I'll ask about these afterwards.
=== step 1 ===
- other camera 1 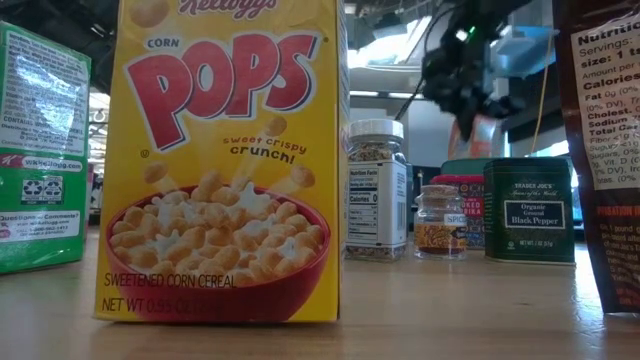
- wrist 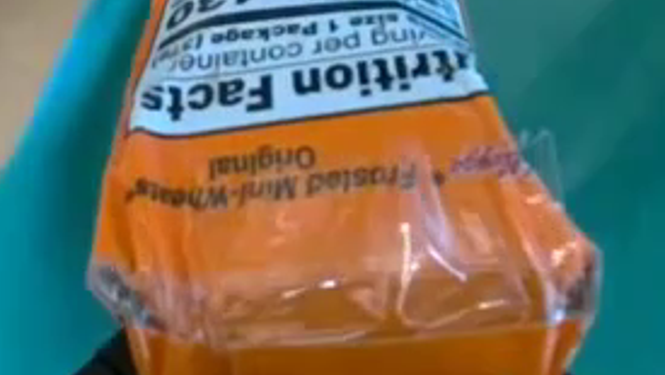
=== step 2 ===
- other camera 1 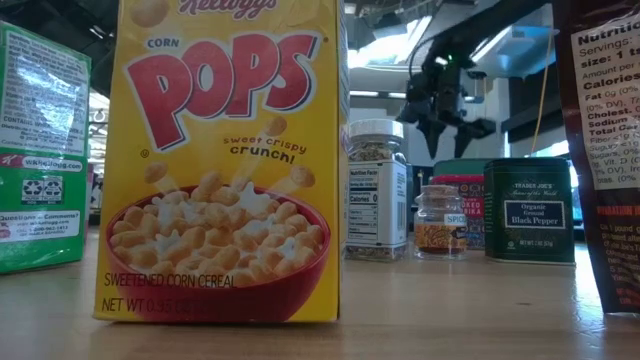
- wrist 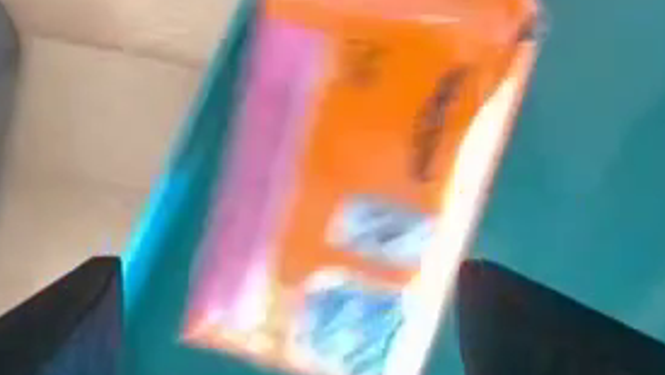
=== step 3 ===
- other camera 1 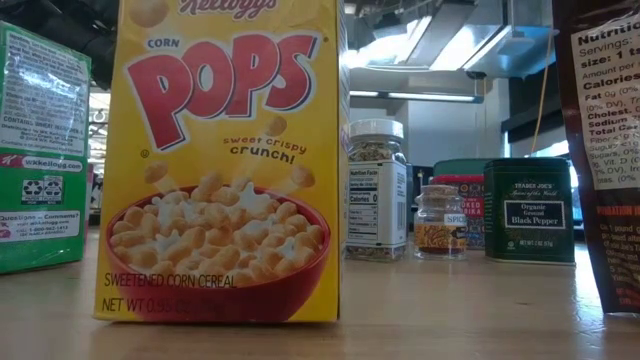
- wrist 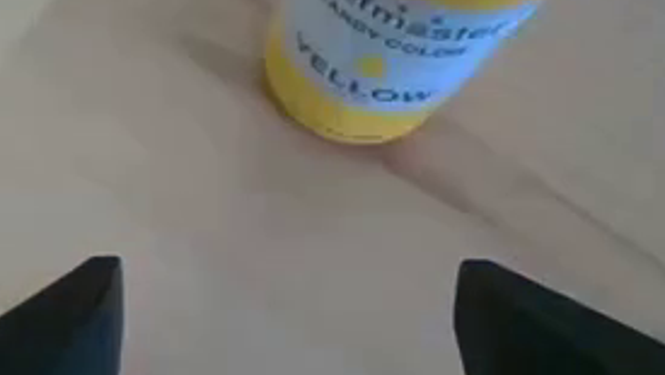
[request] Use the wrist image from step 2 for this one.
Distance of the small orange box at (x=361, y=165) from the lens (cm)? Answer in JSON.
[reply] {"estimate_cm": 11.8}
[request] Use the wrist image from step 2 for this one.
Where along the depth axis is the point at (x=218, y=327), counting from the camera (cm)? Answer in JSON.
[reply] {"estimate_cm": 12.8}
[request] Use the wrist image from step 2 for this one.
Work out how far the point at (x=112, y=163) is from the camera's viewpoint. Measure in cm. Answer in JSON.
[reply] {"estimate_cm": 26.1}
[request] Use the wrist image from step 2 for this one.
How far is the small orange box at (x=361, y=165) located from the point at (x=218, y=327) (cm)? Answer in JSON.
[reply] {"estimate_cm": 3.6}
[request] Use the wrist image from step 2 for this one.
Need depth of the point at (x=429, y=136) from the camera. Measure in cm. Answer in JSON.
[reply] {"estimate_cm": 11.6}
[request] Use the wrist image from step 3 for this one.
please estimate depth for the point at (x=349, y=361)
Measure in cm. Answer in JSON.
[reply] {"estimate_cm": 13.8}
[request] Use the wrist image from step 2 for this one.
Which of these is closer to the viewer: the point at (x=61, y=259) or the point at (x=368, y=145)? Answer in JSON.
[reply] {"estimate": "point at (x=368, y=145)"}
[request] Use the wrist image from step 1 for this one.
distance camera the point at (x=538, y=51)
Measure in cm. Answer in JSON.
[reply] {"estimate_cm": 26.6}
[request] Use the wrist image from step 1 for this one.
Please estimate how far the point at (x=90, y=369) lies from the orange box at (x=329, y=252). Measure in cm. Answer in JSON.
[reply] {"estimate_cm": 2.9}
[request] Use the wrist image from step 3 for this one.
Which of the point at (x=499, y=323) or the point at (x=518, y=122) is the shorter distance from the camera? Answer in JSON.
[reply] {"estimate": "point at (x=499, y=323)"}
